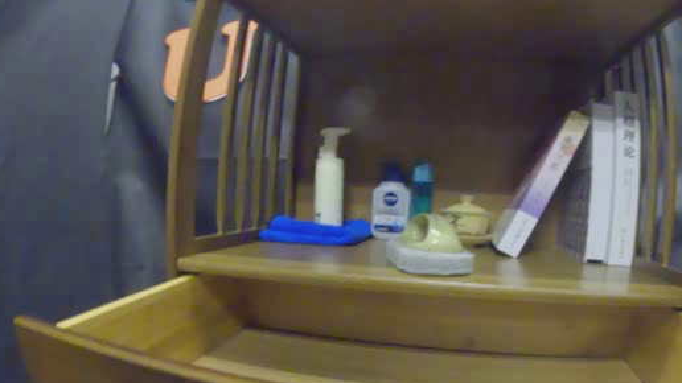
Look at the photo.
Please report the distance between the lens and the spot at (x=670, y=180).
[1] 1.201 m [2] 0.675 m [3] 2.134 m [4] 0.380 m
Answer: [4]
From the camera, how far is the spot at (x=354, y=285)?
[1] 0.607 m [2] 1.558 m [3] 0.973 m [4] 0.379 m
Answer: [4]
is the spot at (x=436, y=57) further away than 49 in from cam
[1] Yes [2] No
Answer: [2]
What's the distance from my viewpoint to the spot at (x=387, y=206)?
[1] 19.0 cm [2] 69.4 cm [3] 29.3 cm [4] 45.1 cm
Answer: [2]
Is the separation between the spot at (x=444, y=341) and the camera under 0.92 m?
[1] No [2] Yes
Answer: [2]
